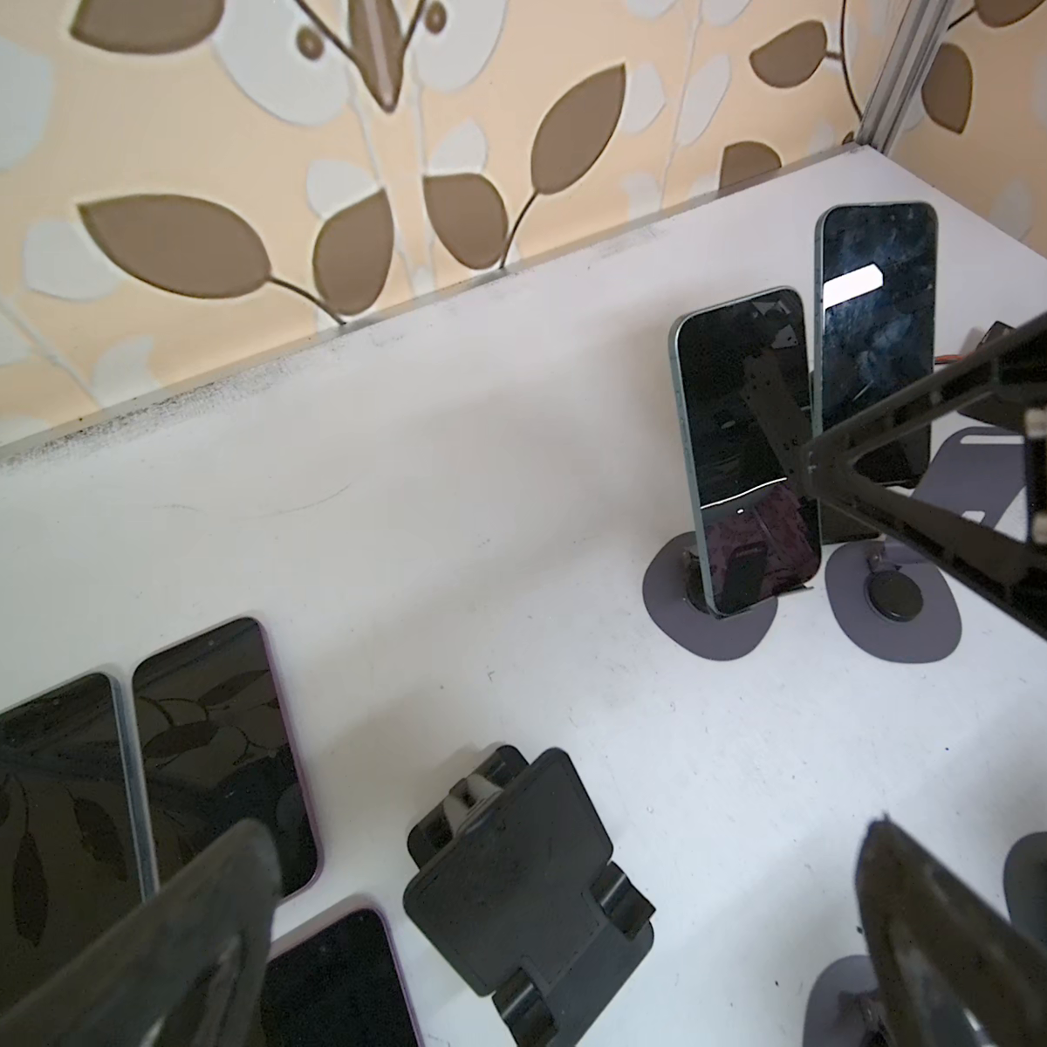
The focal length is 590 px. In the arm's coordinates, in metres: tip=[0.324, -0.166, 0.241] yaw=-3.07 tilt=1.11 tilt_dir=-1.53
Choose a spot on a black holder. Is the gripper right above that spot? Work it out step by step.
Black holder: pixel (522, 899)
Going straight down, the gripper lands at: (552, 928)
Gap right in the image ≈ -0.011 m
Gap up in the image ≈ 0.008 m
Image right, in the arm's axes = (cos(yaw), sin(yaw)) = (cos(-3.07), sin(-3.07)) = (-0.997, -0.072)
Image up, in the arm's axes = (-sin(yaw), cos(yaw)) = (0.072, -0.997)
Move = gap right * image right + gap up * image up = -0.011 * (-0.997, -0.072) + 0.008 * (0.072, -0.997) = (0.012, -0.007) m
Goal = tip + move = (0.324, -0.166) + (0.012, -0.007) = (0.336, -0.173) m
Length of the move = sqrt(0.012^2 + (-0.007)^2) = 0.014 m
Lined up (within 0.02 m)? 0.014 < 0.02, so yes
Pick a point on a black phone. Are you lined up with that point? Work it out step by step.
Black phone: pixel (219, 765)
Going straight down, the gripper lands at: (552, 928)
Gap right in the image ≈ -0.174 m
Gap up in the image ≈ 0.072 m
Image right, in the arm's axes = (cos(yaw), sin(yaw)) = (cos(-3.07), sin(-3.07)) = (-0.997, -0.072)
Image up, in the arm's axes = (-sin(yaw), cos(yaw)) = (0.072, -0.997)
Move = gap right * image right + gap up * image up = -0.174 * (-0.997, -0.072) + 0.072 * (0.072, -0.997) = (0.179, -0.059) m
Goal = tip + move = (0.324, -0.166) + (0.179, -0.059) = (0.503, -0.225) m
Length of the move = sqrt(0.179^2 + (-0.059)^2) = 0.188 m
Lined up (within 0.02 m)? 0.188 >= 0.02, so no
